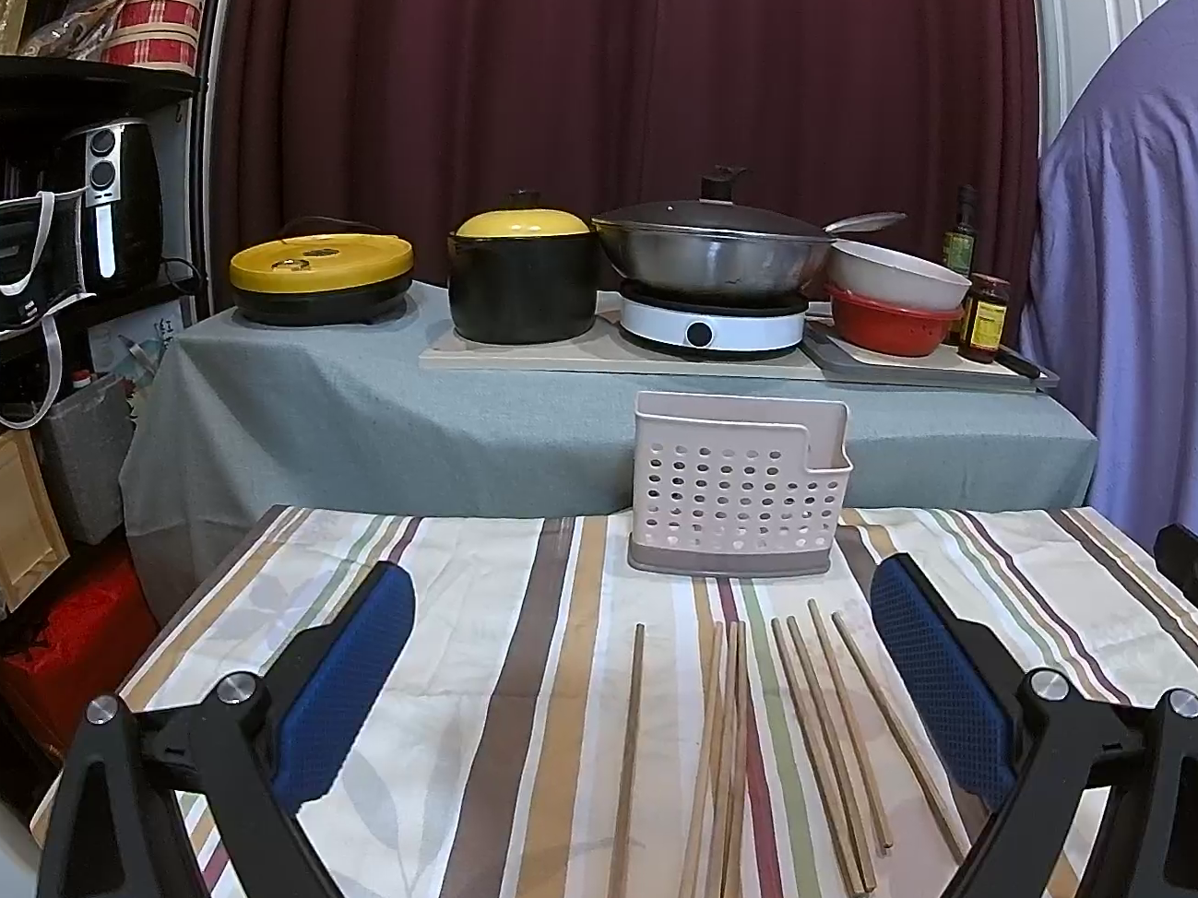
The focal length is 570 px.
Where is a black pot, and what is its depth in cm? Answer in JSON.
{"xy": [523, 264], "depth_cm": 68.8}
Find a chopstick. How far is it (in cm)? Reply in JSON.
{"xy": [635, 672], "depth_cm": 36.7}
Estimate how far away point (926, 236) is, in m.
1.05
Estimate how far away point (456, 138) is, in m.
0.99
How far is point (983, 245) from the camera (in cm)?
90.5
